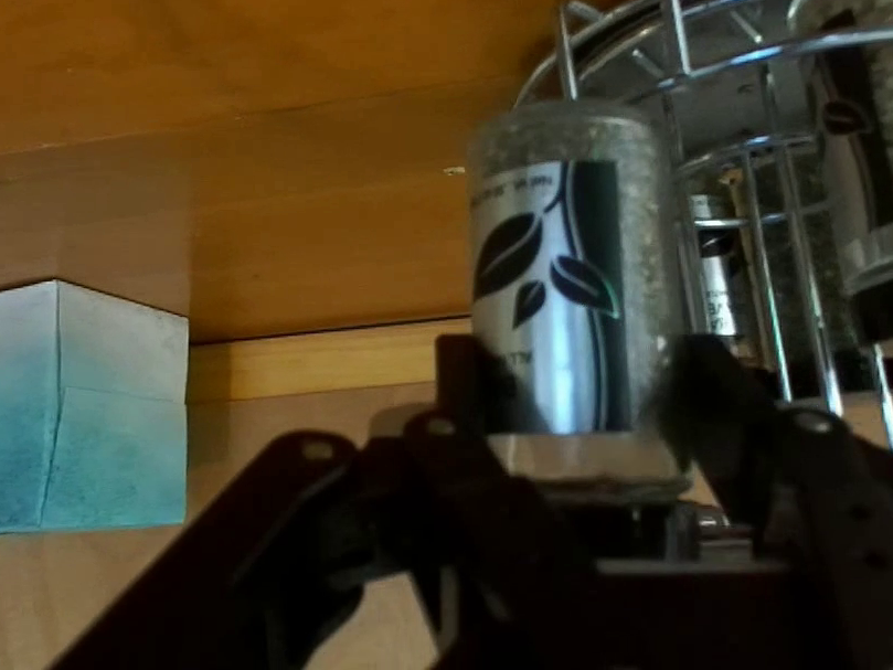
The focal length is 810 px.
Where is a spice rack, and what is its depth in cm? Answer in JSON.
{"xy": [716, 3], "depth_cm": 20.2}
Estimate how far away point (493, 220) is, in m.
0.163
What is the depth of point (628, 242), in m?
0.154
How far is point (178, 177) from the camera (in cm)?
31.0
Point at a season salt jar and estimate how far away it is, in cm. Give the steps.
Position in the image: (574, 226)
Edges: (573, 102), (581, 477)
Apparent size = √((581 − 573)² + (477 − 102)²) = 375 px
Actual size ≈ 7.2 cm
Depth = focal length × actual size ÷ apparent size = 810 × 7.2 ÷ 375 = 15.6 cm
